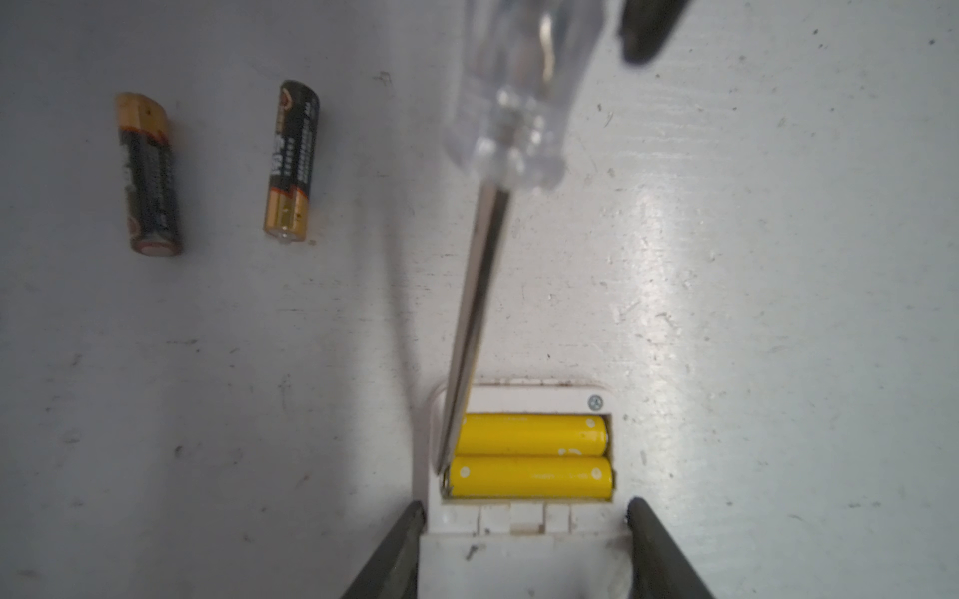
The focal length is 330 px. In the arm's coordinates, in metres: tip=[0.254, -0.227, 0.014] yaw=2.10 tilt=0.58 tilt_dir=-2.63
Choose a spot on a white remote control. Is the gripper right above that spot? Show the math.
White remote control: at (523, 565)
Spot straight below the gripper: (513, 522)
Offset right in the picture ≈ 0.002 m
Offset up in the picture ≈ -0.005 m
Picture right, in the arm's axes = (cos(yaw), sin(yaw)) = (cos(2.10), sin(2.10)) = (-0.505, 0.863)
Picture up, in the arm's axes = (-sin(yaw), cos(yaw)) = (-0.863, -0.505)
Move = offset right * picture right + offset up * picture up = 0.002 * (-0.505, 0.863) + (-0.005) * (-0.863, -0.505) = (0.003, 0.004) m
Target = tip + move = (0.254, -0.227) + (0.003, 0.004) = (0.257, -0.223) m
Distance to move = sqrt(0.003^2 + 0.004^2) = 0.005 m
Lined up (within 0.02 m)? 0.005 < 0.02, so yes
